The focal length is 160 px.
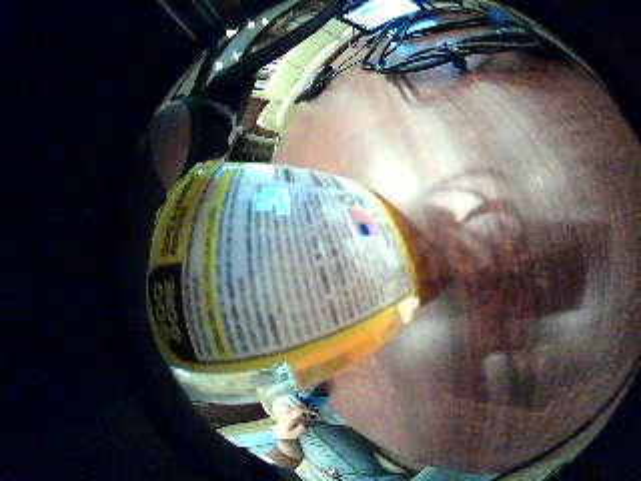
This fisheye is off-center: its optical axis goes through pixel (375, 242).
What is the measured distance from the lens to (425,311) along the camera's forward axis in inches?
3.59

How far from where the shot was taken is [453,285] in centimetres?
8.2

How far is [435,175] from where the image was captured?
0.306ft

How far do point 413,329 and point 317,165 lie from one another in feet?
0.662

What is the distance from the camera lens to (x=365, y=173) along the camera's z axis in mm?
130

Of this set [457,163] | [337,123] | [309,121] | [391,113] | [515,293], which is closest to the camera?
[515,293]

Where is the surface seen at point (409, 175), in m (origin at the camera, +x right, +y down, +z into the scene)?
(0.023, -0.046, 0.105)

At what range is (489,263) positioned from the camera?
72 millimetres

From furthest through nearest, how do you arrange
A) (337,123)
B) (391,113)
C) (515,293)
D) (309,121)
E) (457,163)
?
(309,121)
(337,123)
(391,113)
(457,163)
(515,293)

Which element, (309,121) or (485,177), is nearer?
(485,177)

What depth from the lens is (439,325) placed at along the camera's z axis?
85 mm

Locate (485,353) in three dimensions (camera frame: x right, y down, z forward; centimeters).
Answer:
(6.2, 6.3, 6.4)

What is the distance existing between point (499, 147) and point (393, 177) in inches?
3.00

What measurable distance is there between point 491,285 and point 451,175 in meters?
0.067

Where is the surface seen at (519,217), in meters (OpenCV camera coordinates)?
(0.075, -0.013, 0.063)

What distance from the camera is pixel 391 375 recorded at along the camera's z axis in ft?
0.329

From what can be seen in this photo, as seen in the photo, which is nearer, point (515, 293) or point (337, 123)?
point (515, 293)

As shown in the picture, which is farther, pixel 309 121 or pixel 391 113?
pixel 309 121

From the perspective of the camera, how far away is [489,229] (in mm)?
73

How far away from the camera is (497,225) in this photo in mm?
70

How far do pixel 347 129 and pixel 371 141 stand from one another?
0.172ft

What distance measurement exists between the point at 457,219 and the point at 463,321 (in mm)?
58

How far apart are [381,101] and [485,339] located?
21.5 centimetres
